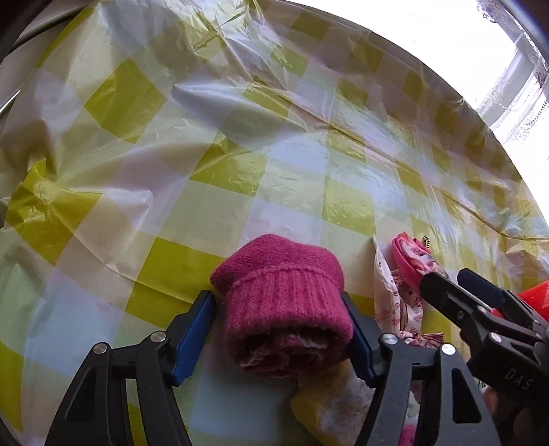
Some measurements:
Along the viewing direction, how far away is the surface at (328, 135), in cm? Estimated at 25.0 cm.
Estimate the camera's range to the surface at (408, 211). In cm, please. The surface at (408, 211) sits about 21.9 cm away.
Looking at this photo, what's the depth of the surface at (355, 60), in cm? Roughly 28.0 cm from the viewpoint.
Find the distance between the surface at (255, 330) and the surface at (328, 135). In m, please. Estimated: 0.243 m.
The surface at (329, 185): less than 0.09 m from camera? No
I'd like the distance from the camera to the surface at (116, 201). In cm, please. Approximately 11.1 cm.
